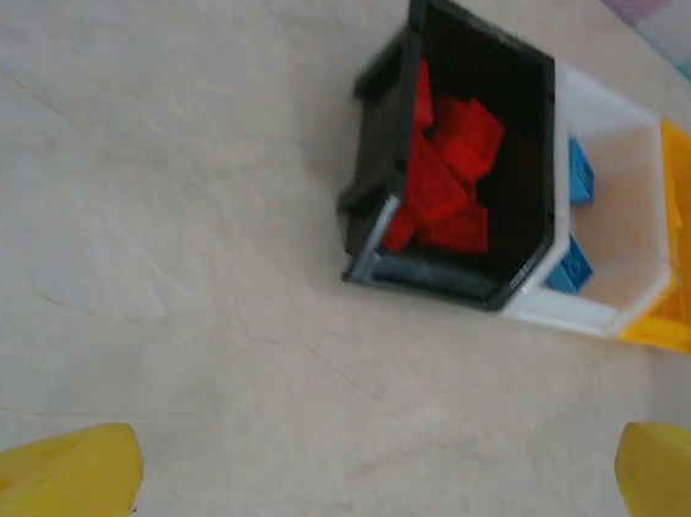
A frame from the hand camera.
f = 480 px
Q: For the fingertips, which is closer: the white bin at (624,206) or the black bin at (379,182)?
A: black bin
